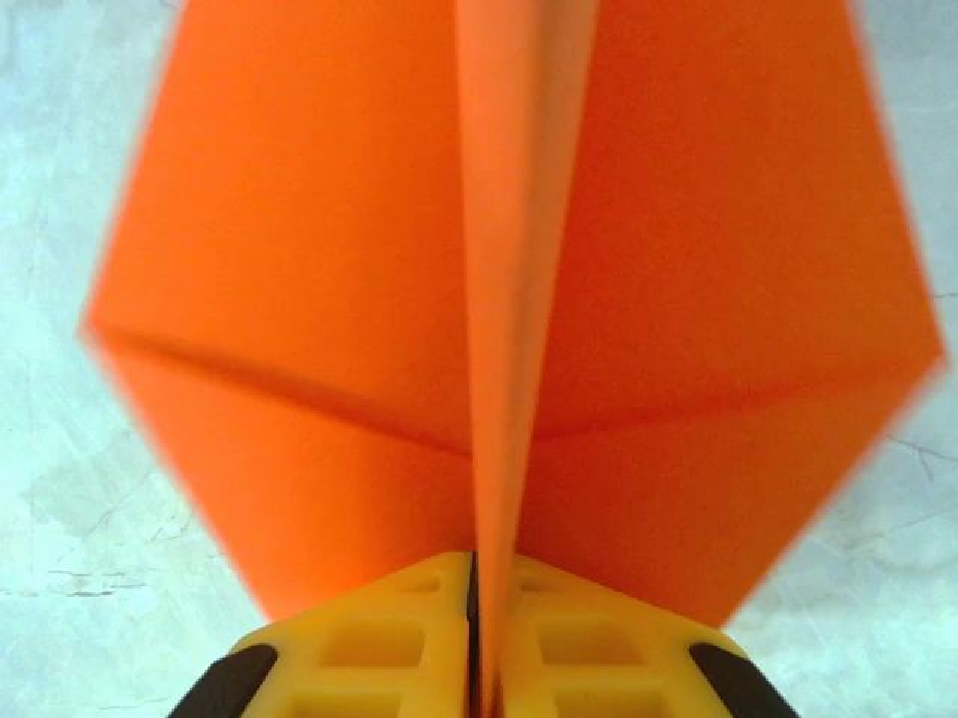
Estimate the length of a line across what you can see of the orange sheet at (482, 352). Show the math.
True size: about 12.2 cm
Endpoints: (99, 352), (940, 352)
Size in the image = 940 - 99 = 841 px
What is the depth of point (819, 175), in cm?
7.0
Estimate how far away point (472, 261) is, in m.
0.078
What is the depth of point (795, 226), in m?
0.072
